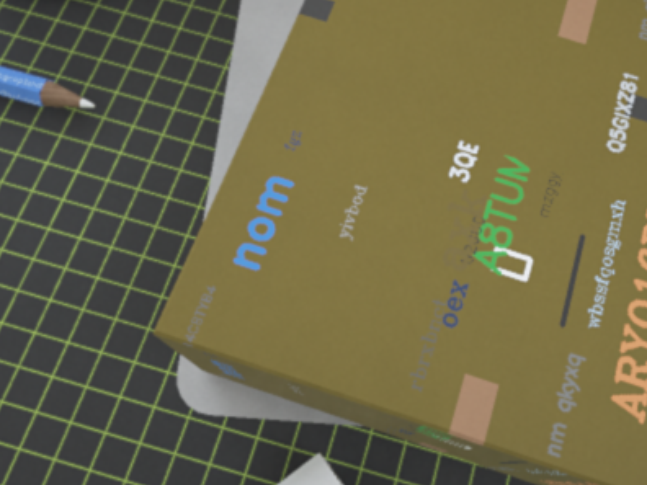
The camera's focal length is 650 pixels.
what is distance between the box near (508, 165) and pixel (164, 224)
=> 0.110 m
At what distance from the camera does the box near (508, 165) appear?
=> 0.151 m
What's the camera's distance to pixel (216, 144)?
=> 0.217 m
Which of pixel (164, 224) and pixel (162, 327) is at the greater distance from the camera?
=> Pixel (164, 224)
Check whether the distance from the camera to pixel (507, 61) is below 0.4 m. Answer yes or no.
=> Yes
